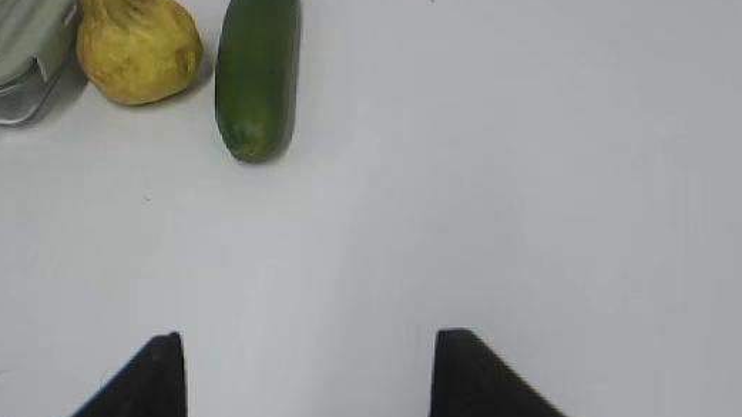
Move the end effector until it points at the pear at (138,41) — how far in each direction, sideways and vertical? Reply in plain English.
92 mm to the left and 4 mm up in the end effector's frame.
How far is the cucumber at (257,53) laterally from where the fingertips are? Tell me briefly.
For the cucumber at (257,53): 25 mm to the left.
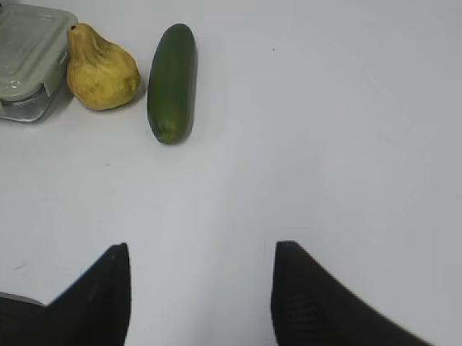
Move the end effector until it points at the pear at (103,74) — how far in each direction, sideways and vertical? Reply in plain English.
92 mm to the left and 5 mm up in the end effector's frame.
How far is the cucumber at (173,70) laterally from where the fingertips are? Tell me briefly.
For the cucumber at (173,70): 23 mm to the left.
